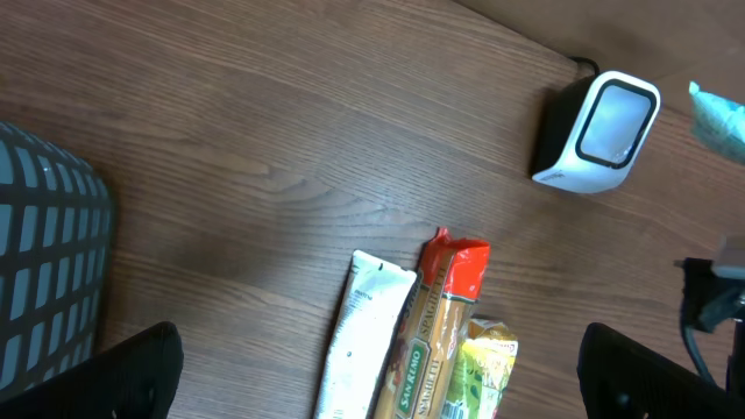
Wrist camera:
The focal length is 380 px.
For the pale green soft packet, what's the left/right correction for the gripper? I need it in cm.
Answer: right by 25.8
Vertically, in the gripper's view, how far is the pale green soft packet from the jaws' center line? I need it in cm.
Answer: up by 0.4
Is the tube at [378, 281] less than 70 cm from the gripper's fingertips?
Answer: Yes.
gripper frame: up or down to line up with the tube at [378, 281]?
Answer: down
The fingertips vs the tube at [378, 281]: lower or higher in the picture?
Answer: Lower.
